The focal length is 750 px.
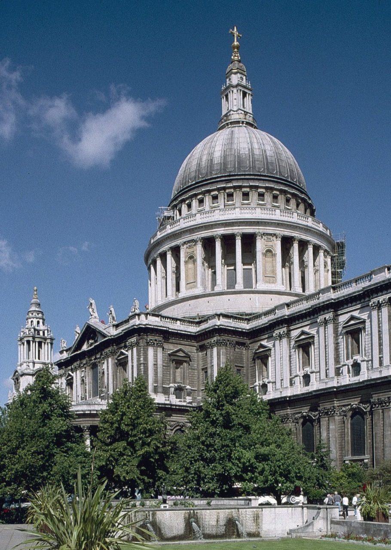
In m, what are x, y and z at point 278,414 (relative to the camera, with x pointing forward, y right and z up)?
(64.88, 7.17, -12.03)

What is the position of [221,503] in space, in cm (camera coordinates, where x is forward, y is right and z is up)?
(4184, 145, -1271)

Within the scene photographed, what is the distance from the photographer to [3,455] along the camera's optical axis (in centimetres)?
5219

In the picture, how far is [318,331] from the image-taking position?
206 ft

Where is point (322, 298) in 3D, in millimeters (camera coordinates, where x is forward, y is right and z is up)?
(63000, 10676, -1962)

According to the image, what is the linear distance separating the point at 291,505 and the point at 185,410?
1231 inches

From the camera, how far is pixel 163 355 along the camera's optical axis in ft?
227

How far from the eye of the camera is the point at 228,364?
59406 millimetres

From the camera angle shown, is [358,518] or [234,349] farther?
[234,349]

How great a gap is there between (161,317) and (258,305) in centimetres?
1237

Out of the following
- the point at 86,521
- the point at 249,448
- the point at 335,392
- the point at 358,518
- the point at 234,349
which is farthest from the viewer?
the point at 234,349

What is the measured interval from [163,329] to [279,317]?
10786mm

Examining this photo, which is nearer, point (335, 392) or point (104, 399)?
point (335, 392)

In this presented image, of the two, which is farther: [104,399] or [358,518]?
[104,399]

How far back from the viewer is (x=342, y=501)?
44.6 m

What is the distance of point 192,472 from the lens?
5009 cm

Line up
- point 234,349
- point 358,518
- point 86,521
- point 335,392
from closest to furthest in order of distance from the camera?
1. point 86,521
2. point 358,518
3. point 335,392
4. point 234,349

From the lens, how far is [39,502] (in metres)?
26.1

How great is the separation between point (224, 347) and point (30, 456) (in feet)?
77.7

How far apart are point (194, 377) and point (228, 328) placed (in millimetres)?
5653

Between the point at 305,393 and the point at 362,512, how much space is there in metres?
26.8

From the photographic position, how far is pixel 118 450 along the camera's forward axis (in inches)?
2047

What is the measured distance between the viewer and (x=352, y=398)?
5784 cm
